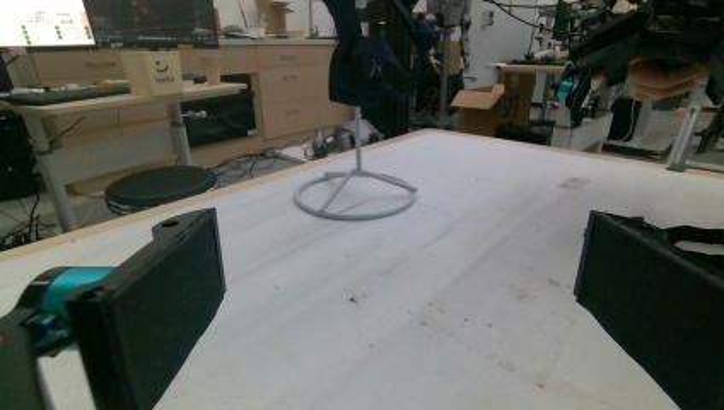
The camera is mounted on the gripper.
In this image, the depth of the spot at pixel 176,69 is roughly 4.4 feet.
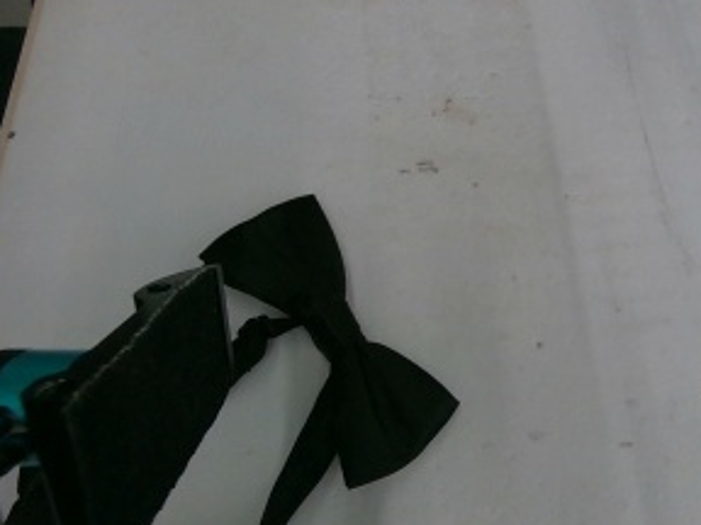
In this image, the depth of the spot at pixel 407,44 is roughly 0.8 feet.
